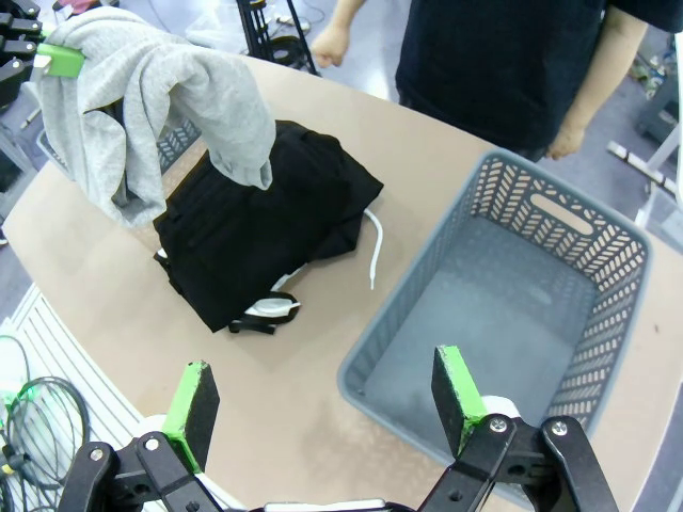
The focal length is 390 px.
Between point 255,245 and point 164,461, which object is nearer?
point 164,461

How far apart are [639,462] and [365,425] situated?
14.24 inches

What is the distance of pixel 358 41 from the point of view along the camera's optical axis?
2.036 metres

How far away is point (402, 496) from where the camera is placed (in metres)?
0.370

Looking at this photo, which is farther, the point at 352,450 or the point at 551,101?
the point at 551,101

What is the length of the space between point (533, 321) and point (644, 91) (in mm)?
2427

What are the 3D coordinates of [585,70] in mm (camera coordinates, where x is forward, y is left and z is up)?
(504, -411, 328)

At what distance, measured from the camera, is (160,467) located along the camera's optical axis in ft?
0.251

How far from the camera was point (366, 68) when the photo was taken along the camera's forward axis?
191.5 cm

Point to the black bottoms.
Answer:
[257, 228]

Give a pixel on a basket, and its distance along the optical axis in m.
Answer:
(614, 277), 0.386 m

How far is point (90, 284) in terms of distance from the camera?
1.709 feet

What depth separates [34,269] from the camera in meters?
0.549

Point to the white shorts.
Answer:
(272, 307)

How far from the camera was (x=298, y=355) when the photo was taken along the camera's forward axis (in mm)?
448

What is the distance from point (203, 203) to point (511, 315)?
398mm

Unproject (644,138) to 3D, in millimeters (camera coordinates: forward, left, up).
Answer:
(1573, -1649, 694)

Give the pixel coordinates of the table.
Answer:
(129, 321)

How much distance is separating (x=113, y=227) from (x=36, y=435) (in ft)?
1.587

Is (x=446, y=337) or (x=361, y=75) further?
(x=361, y=75)

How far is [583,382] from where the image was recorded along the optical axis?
1.085ft
